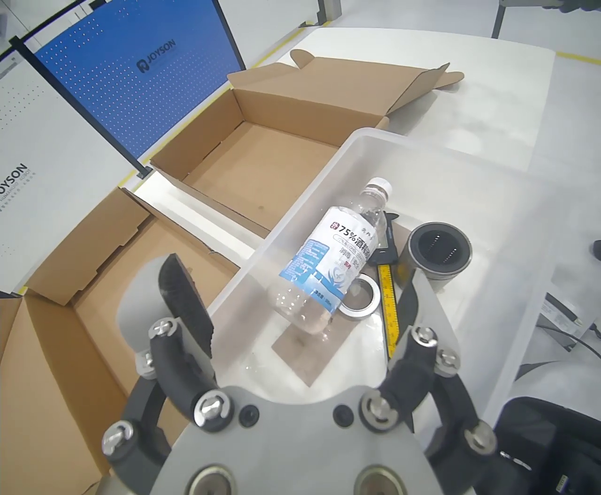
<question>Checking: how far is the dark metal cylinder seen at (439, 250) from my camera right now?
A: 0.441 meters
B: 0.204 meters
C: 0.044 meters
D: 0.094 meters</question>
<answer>B</answer>
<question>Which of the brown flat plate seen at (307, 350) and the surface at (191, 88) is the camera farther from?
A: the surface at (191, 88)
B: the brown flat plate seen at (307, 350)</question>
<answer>A</answer>
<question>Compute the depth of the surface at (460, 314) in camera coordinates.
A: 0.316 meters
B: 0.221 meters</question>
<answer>B</answer>
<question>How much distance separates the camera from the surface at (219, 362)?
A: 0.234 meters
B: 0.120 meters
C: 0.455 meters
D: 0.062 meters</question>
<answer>A</answer>
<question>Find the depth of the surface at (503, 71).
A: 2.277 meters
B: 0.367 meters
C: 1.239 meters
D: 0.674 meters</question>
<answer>B</answer>
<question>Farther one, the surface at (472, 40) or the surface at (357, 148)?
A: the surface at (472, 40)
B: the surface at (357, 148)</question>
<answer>A</answer>
